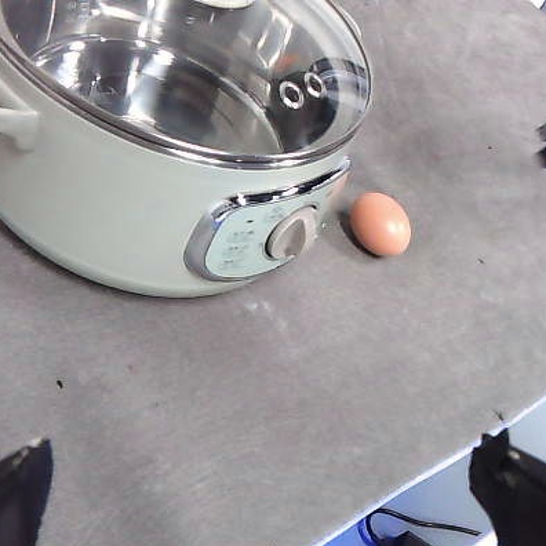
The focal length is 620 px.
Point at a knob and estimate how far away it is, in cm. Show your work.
Location: (292, 235)
Opposite edges: (268, 255), (317, 218)
Apparent size = √((317 − 268)² + (255 − 218)²) = 61 px
Real size ≈ 3.8 cm
Depth = focal length × real size ÷ apparent size = 620 × 3.8 ÷ 61 = 38.6 cm
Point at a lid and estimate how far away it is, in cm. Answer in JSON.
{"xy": [244, 83], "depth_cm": 46.0}
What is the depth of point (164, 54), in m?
0.454
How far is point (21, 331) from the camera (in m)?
0.372
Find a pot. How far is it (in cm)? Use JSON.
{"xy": [159, 141], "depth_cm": 29.9}
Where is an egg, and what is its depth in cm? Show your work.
Location: (379, 219)
Opposite edges: (356, 200), (405, 249)
Apparent size = √((405 − 356)² + (249 − 200)²) = 69 px
Real size ≈ 5.8 cm
Depth = focal length × real size ÷ apparent size = 620 × 5.8 ÷ 69 = 52.1 cm
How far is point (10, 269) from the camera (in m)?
0.391
